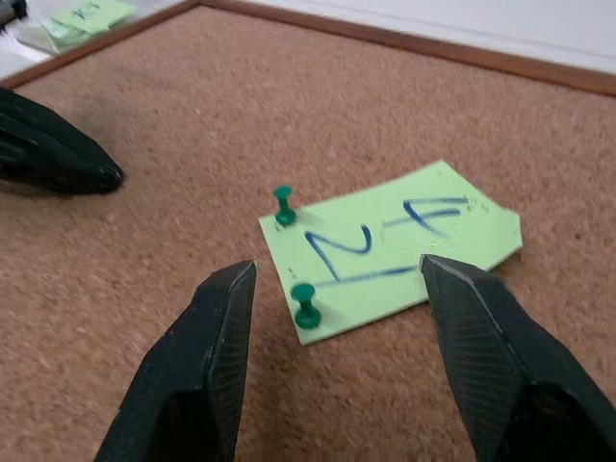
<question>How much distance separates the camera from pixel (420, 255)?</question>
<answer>The camera is 12.2 cm from pixel (420, 255).</answer>
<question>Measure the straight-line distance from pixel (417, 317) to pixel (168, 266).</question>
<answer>Somewhere around 8.2 cm.</answer>
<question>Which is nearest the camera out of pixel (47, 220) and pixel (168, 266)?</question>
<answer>Closer: pixel (168, 266)</answer>
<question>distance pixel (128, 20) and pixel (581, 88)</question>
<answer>Straight line: 32.7 cm.</answer>
